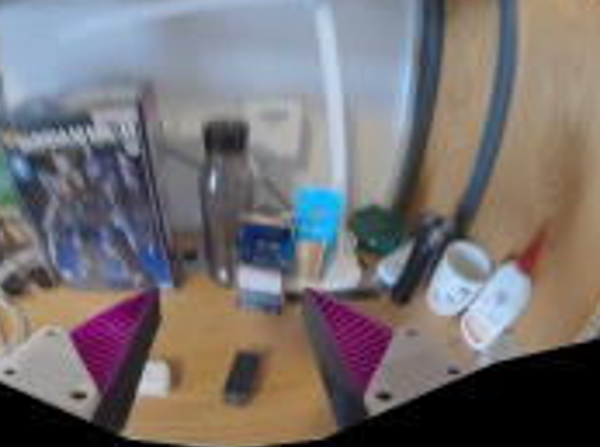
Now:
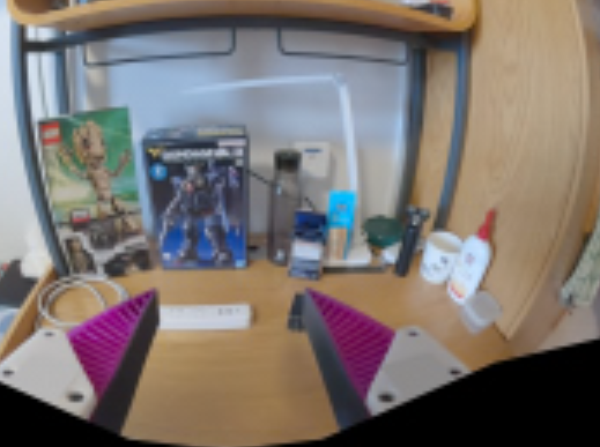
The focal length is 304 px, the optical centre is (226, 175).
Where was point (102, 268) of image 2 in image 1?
[0, 288]
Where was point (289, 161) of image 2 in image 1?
[226, 139]
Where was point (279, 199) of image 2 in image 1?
[213, 197]
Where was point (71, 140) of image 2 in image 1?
out of view
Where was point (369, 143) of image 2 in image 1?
[361, 104]
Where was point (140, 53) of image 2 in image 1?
out of view
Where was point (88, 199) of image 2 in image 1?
out of view
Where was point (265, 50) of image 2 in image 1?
out of view
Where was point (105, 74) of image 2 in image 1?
out of view
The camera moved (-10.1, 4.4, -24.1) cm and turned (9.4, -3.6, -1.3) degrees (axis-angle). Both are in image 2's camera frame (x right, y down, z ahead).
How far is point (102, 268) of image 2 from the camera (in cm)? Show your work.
In image 1: (0, 288)
Lens distortion: too large to triangulate
Depth ≈ 61.7 cm
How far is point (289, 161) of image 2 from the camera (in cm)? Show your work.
In image 1: (226, 139)
Lens distortion: small
Corrected for the turn = (226, 139) rotated by (-9.4, 3.6, 1.3) degrees = (245, 189)
Parallax in x = 245 - 289 = -44 px
Pixels from centre = 245 - 226 = 19 px
Depth = (focal length * move right - pixels from centre * move ahead) / parallax = (304 * (-10.1) - 19 * (-24.1)) / (-44) = (-3070.4 - (-457.9)) / (-44) = -2612.5 / (-44) = 59.4 cm
